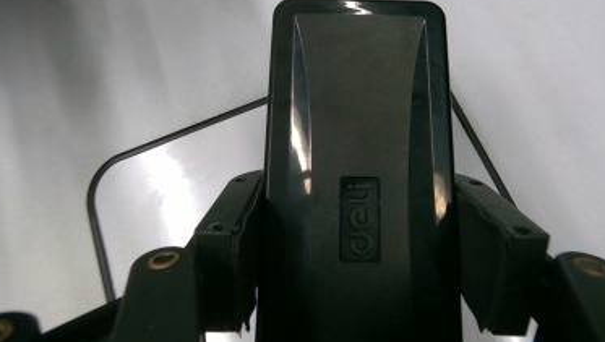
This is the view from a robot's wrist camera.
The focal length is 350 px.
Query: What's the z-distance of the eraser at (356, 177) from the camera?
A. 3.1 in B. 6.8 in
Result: A
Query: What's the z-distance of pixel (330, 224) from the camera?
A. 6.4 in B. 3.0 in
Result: B
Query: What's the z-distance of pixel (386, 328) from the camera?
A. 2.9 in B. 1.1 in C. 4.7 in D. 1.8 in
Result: A
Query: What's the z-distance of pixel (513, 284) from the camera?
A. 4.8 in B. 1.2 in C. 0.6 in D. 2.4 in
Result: D
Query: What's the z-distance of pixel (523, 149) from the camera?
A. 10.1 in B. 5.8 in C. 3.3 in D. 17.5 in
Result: B
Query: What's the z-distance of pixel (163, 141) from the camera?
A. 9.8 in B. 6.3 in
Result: B
